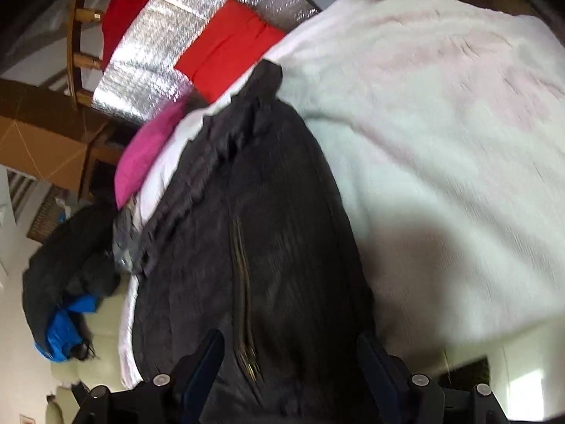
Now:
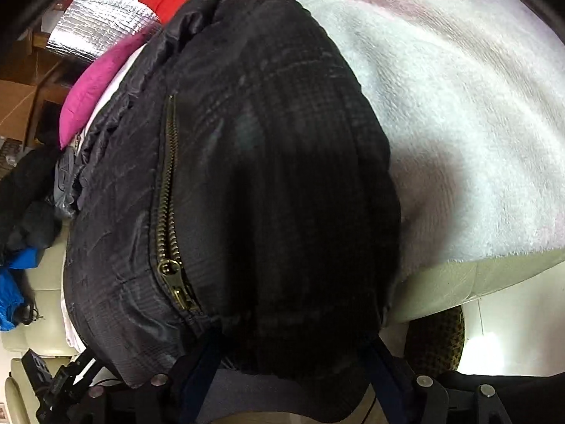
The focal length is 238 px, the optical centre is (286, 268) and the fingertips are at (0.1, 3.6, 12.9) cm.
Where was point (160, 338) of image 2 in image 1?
[231, 393]
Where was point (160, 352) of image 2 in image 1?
[230, 402]
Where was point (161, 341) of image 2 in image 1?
[232, 395]
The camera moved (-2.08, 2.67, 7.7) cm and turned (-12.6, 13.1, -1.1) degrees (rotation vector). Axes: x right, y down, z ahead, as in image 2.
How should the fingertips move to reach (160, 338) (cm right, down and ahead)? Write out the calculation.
Same point in image 1: (231, 393)
Lens distortion: too large to triangulate
Depth ≈ 10.9 cm
Right of the camera ≈ -6.7 cm
Down from the camera ≈ 3.7 cm
From the fingertips = (right, down, depth) - fingertips = (-6.7, 3.7, 10.9) - (0.1, 3.6, 12.9) = (-6.8, 0.1, -2.0) cm
Between the fingers? no
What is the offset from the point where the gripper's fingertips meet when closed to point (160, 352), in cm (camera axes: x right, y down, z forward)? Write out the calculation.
Same point in image 1: (230, 402)
Lens distortion: too large to triangulate
Depth ≈ 11.3 cm
Right of the camera ≈ -7.1 cm
Down from the camera ≈ 4.7 cm
From the fingertips = (right, down, depth) - fingertips = (-7.1, 4.7, 11.3) - (0.1, 3.6, 12.9) = (-7.2, 1.1, -1.6) cm
Between the fingers? no
